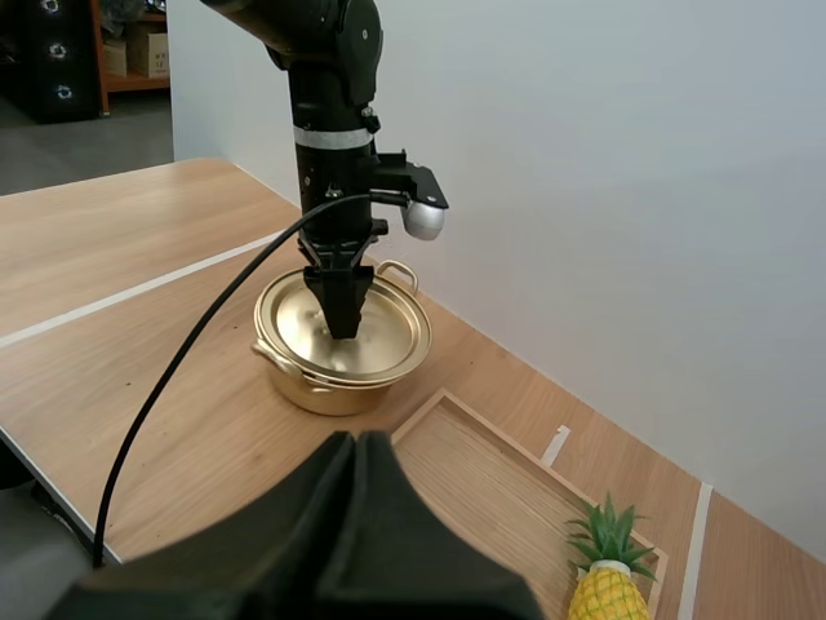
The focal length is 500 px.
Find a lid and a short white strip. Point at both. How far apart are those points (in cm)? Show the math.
Lid: pixel (391, 345), depth ≈ 48.1 cm
Short white strip: pixel (701, 516), depth ≈ 52.7 cm
Offset across the image ≈ 37.5 cm
Depth offset = 52.7 - 48.1 = 4.6 cm
Straight-line distance = √(offset across the image² + depth offset²) = √(37.5² + 4.6²) = 37.8 cm
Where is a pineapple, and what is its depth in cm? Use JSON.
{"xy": [607, 594], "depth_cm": 35.8}
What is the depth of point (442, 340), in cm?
62.4
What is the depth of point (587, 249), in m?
0.53
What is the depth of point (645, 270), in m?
0.51
